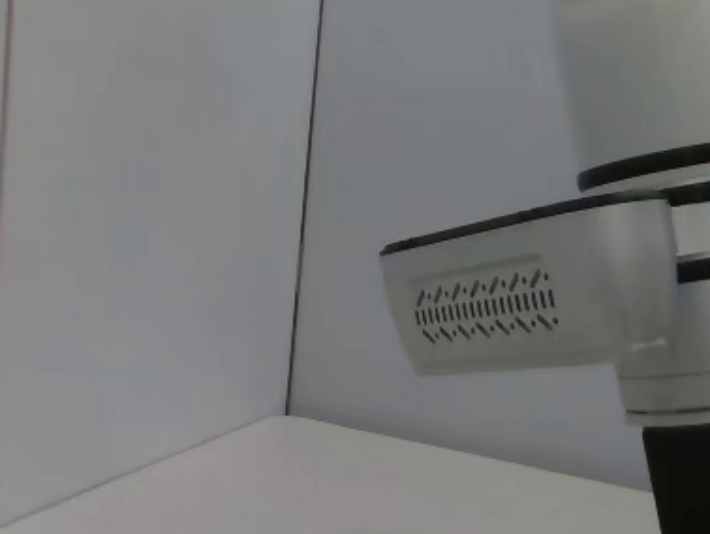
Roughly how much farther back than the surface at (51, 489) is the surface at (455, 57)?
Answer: approximately 22.3 cm
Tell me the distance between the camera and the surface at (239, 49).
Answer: approximately 84.8 cm
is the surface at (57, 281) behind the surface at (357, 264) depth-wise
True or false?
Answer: false
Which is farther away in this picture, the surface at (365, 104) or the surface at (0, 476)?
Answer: the surface at (365, 104)
